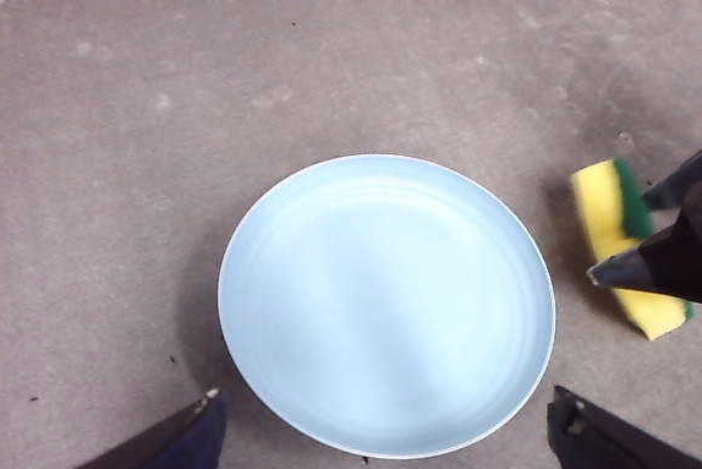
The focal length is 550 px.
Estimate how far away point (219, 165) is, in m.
0.39
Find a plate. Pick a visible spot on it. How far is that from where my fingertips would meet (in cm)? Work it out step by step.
Where the fingertips would meet: at (388, 407), depth ≈ 13.3 cm
Plate: at (385, 307), depth ≈ 35.0 cm
Ahead = object depth - fingertip depth = 35.0 - 13.3 = 21.7 cm
Right of the fingertips ≈ -0.2 cm
Down from the fingertips ≈ -1.9 cm
Total distance = √(ahead² + right² + down²) = √(21.7² + (-0.2)² + (-1.9)²) = 21.8 cm
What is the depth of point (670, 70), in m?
0.50
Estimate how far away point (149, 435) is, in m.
0.09
